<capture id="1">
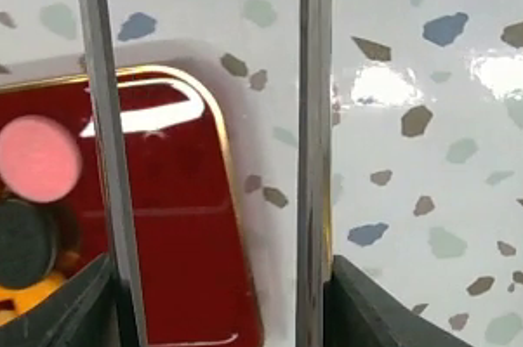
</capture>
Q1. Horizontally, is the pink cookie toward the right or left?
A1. Left

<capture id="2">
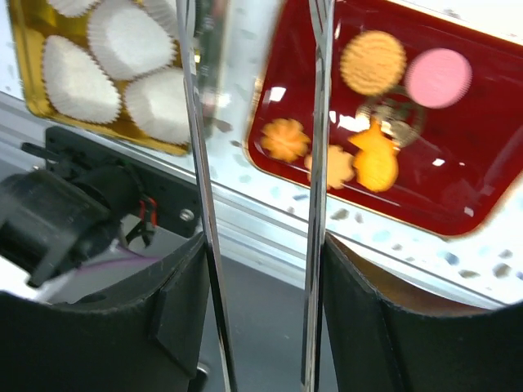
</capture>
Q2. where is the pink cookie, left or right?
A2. Right

